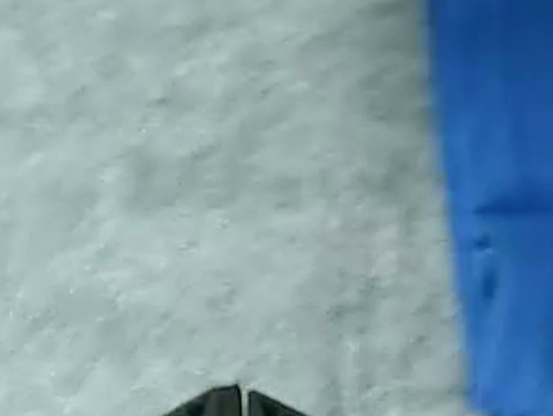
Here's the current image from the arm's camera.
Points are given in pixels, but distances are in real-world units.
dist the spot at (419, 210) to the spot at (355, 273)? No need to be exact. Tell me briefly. Roughly 25 millimetres.
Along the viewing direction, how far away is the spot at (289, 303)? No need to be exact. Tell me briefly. Looks like 246 millimetres.
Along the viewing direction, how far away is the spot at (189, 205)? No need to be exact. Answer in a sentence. It's roughly 248 millimetres from the lens.
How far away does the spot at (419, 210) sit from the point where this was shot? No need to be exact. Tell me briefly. Estimated at 239 millimetres.
